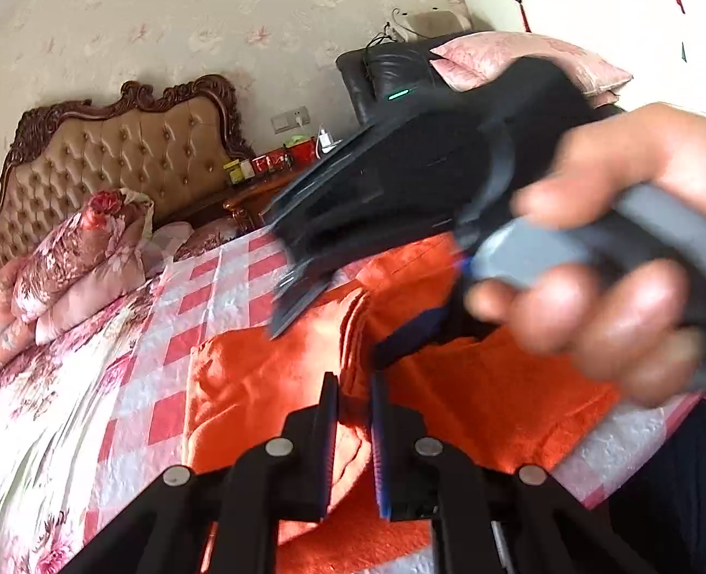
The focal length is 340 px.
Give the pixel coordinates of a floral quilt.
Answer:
(31, 432)

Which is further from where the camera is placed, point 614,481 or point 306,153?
point 306,153

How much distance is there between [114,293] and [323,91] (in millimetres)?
1287

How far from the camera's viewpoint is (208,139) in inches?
53.51

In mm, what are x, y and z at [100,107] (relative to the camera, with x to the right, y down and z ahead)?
(-1257, -905, 1136)

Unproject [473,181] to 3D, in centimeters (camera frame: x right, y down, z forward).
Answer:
(3.8, -3.4, 9.9)

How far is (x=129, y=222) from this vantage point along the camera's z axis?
3.732 feet

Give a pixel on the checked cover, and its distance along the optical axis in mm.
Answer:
(227, 291), 423 mm

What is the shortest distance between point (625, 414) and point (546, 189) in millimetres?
159

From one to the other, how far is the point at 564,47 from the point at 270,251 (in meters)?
1.14

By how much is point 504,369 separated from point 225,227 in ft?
4.25

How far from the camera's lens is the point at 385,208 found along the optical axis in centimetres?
11.6

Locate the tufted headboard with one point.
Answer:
(129, 160)

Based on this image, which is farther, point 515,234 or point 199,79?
point 199,79

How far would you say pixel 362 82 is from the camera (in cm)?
122.9

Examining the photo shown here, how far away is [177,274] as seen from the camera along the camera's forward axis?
562mm

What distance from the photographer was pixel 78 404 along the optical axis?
537 mm

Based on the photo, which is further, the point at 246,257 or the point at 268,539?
the point at 246,257

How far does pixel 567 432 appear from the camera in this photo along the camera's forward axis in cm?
14.4

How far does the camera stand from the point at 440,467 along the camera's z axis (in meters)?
0.07
